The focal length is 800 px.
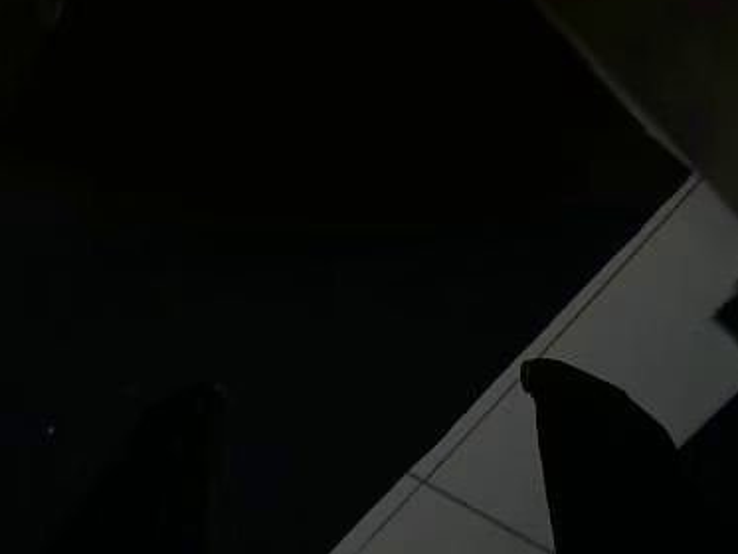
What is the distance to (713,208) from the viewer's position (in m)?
0.793

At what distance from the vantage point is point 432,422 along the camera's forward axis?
0.828 m

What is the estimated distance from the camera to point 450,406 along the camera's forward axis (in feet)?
2.705

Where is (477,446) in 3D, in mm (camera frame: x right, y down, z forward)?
(116, 181, 871)

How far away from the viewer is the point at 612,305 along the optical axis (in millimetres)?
814

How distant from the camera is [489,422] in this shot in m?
0.860

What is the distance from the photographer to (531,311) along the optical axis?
79.0cm

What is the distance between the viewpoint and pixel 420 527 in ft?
2.983

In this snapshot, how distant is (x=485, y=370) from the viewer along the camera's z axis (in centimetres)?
81.4

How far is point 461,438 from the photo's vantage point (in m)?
0.859
